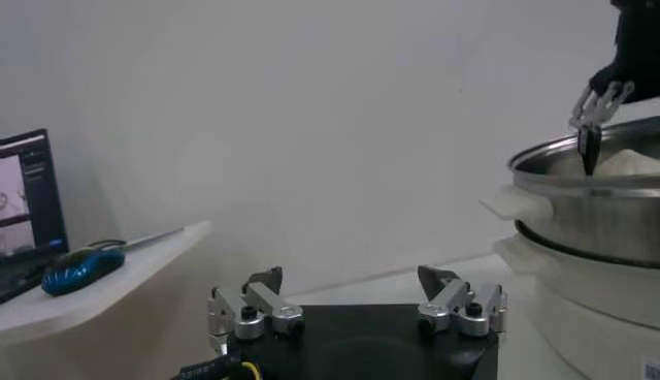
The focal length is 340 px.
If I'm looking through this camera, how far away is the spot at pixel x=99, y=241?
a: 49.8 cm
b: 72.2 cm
b: 72.2 cm
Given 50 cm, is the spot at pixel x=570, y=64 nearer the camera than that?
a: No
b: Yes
a: No
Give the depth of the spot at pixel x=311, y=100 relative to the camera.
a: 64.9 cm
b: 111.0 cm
a: 64.9 cm
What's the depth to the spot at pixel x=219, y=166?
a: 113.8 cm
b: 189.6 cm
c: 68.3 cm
c: 68.3 cm
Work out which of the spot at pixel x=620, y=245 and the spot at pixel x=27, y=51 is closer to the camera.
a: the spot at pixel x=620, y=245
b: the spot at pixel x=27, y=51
a: the spot at pixel x=620, y=245
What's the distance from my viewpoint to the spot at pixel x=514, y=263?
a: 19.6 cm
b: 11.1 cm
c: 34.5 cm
c: 34.5 cm
